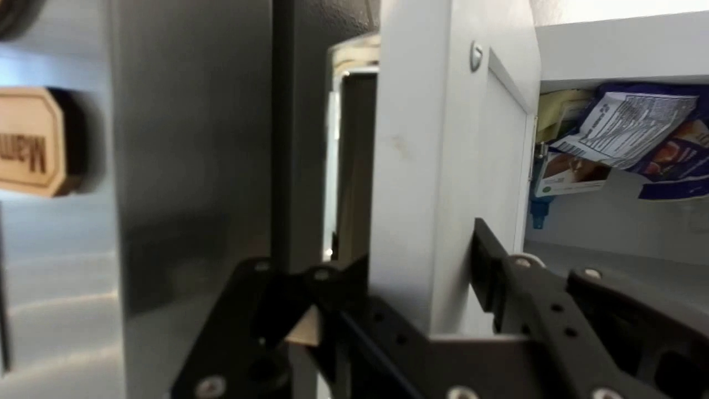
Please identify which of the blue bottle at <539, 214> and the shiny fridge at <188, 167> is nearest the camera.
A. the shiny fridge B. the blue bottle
A
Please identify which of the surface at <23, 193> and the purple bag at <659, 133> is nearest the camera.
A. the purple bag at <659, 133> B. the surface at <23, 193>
B
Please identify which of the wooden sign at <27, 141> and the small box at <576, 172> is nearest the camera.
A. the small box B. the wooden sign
B
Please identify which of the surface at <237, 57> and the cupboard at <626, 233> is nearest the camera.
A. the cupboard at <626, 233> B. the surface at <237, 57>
B
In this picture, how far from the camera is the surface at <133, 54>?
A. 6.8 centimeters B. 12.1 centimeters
B
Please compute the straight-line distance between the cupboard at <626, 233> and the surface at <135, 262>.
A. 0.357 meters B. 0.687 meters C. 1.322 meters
B
